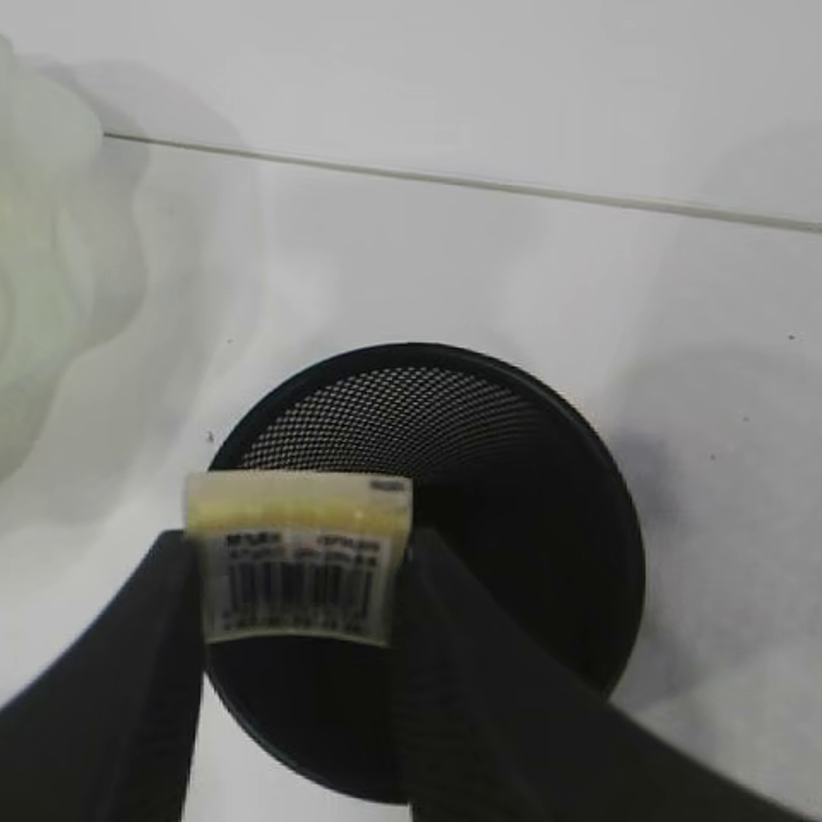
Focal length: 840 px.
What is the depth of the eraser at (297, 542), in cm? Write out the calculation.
Actual span ~ 2.4 cm
Edges: (296, 635), (298, 470)
Span in the image = sqrt((298 - 296)**2 + (635 - 470)**2) = 165 px
Depth = focal length * actual span / span in the image = 840 * 2.4 / 165 = 12.2 cm
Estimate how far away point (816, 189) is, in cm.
27.0
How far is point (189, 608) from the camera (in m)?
0.099
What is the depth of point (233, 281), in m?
0.312
